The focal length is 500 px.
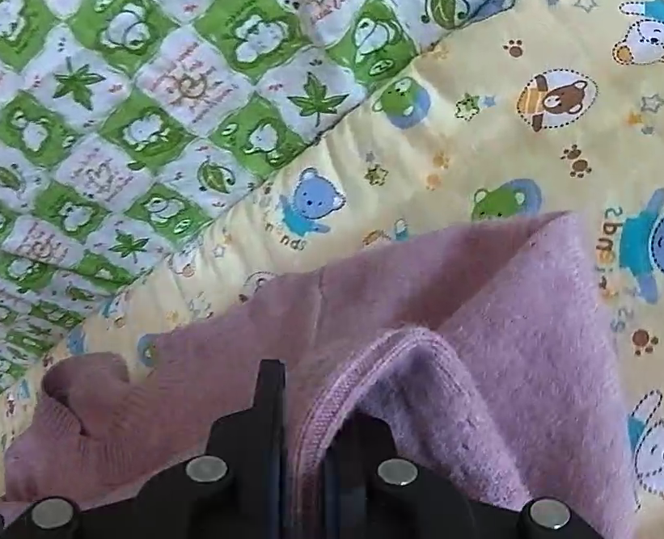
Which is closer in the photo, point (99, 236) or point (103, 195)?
point (103, 195)

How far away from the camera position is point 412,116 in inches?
8.02

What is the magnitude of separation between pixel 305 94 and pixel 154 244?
0.144 metres

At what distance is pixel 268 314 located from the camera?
0.214 metres

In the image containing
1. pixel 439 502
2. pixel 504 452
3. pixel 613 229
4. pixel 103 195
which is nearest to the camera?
pixel 439 502

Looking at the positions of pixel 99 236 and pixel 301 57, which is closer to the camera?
pixel 301 57

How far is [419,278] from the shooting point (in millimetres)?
153

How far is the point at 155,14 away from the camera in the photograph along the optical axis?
0.614 ft

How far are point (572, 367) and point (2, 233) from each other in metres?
0.318

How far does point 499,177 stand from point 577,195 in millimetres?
33

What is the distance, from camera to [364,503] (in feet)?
0.258

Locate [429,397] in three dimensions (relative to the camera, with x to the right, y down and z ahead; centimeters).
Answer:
(2.2, 2.9, 10.9)

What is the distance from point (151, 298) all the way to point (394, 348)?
226mm

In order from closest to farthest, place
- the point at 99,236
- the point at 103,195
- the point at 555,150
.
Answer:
the point at 555,150 < the point at 103,195 < the point at 99,236

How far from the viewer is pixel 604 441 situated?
0.105 m

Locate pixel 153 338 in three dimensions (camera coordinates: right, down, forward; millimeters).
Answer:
(-107, 42, 283)

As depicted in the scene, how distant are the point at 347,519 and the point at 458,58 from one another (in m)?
0.178

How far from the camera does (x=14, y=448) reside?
34.4cm

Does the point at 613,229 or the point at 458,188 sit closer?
the point at 613,229

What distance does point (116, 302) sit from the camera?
318 mm

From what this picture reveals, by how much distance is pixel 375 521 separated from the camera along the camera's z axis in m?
0.075

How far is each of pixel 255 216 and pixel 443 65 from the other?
0.123 m

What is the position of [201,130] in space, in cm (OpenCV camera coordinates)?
(-6.6, -7.0, 23.9)
